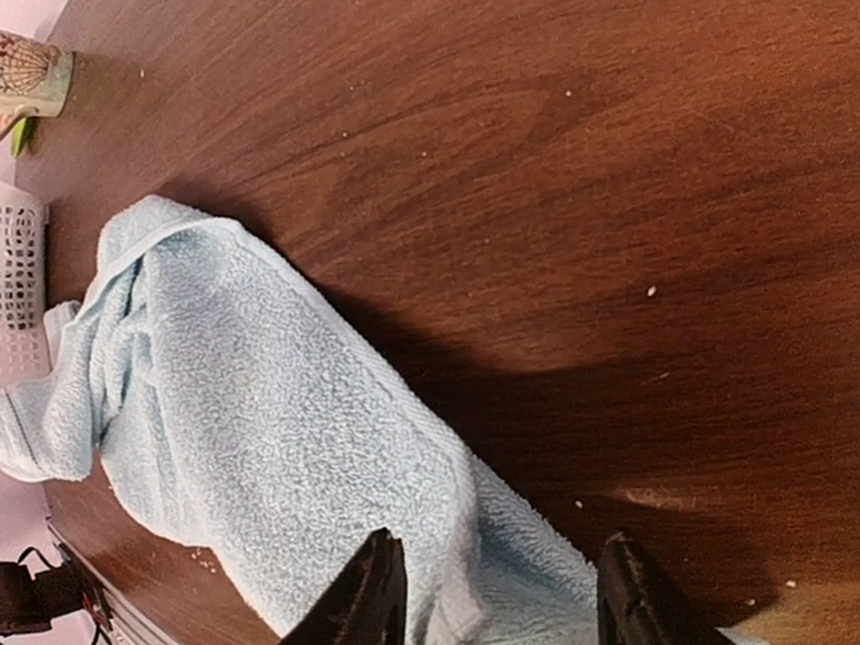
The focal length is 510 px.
left or right of the gripper, the towel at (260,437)?
Answer: Left
Would the hand remain short of the towel following a 2cm forward move along its axis? (Y/N)
Answer: Y
